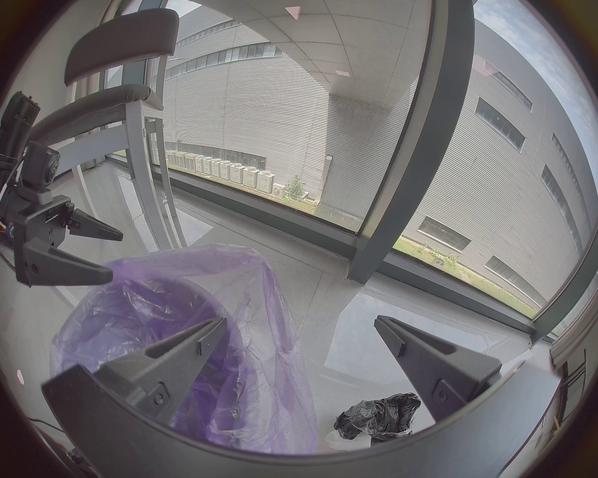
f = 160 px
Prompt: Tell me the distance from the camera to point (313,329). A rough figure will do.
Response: approximately 364 millimeters

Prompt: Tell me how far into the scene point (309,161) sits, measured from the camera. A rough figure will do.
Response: approximately 516 millimeters

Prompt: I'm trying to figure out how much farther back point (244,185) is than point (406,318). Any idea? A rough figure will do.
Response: approximately 256 millimeters

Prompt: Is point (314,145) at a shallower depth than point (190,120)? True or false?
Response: true

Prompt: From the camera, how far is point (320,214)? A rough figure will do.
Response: approximately 611 millimeters

